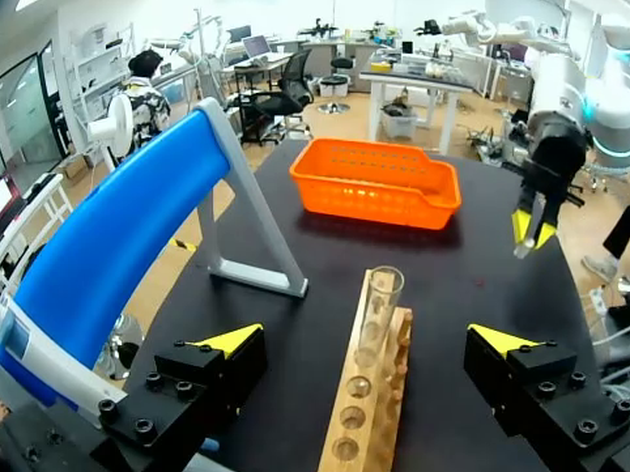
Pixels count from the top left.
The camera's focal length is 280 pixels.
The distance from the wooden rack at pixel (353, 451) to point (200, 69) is 301.9 cm.
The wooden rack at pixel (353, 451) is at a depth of 17.7 cm.
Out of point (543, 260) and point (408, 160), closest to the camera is point (543, 260).
